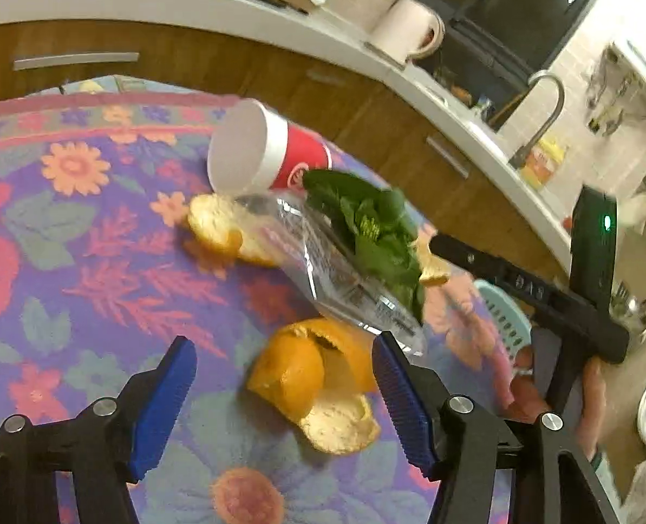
How far back from the lens is the point at (493,94)?
Answer: 1.122 m
The point at (447,108) vs the point at (530,168): is the first one nearer the camera? Yes or no?
Answer: yes
In three-dimensional space, how far apart are the point at (252,230) and the point at (332,171)?
Answer: 0.059 m
